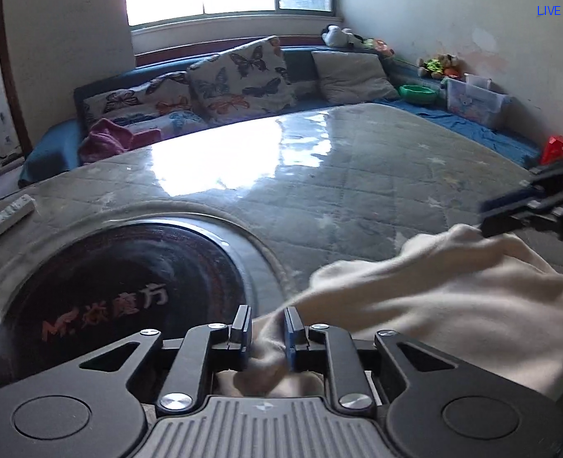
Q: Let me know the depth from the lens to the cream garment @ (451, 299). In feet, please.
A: 0.5 feet.
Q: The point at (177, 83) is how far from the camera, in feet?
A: 5.0 feet.
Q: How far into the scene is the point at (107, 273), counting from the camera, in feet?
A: 0.8 feet.
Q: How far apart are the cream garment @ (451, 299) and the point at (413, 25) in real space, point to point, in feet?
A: 8.8 feet.
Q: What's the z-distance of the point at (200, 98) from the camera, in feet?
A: 5.3 feet.
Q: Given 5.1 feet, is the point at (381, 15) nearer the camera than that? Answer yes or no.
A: No.
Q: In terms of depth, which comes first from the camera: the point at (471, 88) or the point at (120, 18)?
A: The point at (120, 18).
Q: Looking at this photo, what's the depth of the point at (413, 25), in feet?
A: 6.4 feet.
